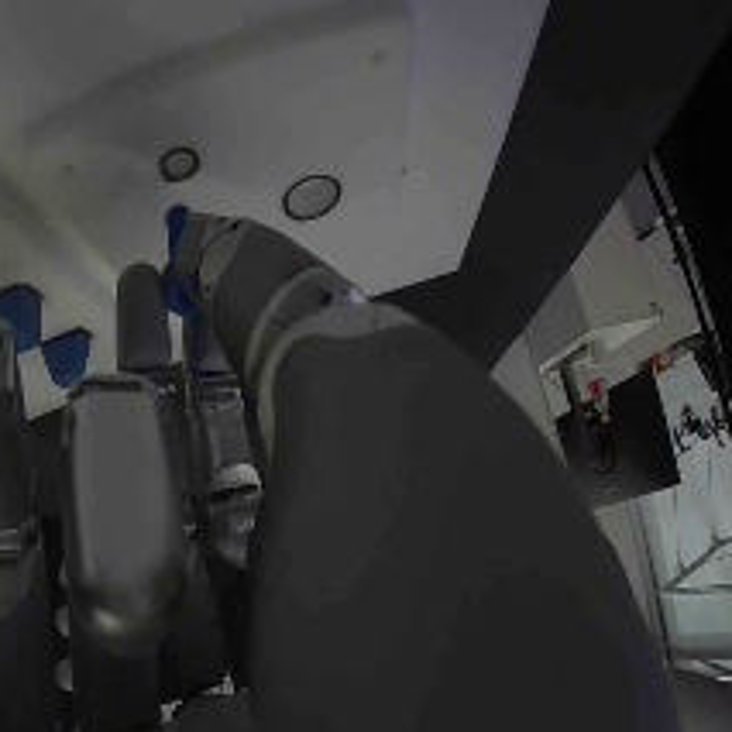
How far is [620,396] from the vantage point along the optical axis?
1.613m

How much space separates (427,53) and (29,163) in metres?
0.120

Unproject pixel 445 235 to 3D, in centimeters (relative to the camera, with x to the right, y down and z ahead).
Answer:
(4.1, -5.4, 23.4)

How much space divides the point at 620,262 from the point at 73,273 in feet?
5.940

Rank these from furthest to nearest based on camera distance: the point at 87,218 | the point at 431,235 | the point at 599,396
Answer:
the point at 599,396, the point at 431,235, the point at 87,218

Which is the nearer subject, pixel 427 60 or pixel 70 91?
pixel 70 91

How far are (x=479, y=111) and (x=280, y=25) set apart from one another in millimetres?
85

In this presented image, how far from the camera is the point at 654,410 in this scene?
5.001 feet

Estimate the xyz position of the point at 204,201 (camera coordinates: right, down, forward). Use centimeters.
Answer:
(-5.3, -4.5, 14.5)

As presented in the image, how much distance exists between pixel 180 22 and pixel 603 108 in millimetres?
174

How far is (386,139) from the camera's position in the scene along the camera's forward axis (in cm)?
15.2

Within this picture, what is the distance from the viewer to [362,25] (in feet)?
0.371

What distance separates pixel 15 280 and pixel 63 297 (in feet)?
0.074

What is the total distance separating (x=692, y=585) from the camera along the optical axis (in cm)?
292.2

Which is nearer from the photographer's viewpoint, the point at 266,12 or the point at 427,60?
the point at 266,12

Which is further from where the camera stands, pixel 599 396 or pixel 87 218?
pixel 599 396

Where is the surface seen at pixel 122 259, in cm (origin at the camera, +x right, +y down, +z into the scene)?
(-8.9, -3.3, 15.4)

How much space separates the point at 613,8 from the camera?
135 mm

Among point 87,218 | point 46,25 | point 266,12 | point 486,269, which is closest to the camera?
point 46,25

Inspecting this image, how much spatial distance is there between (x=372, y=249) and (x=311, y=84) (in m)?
0.099

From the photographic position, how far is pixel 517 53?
0.143m

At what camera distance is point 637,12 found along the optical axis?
139 millimetres

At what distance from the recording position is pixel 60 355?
17.0cm
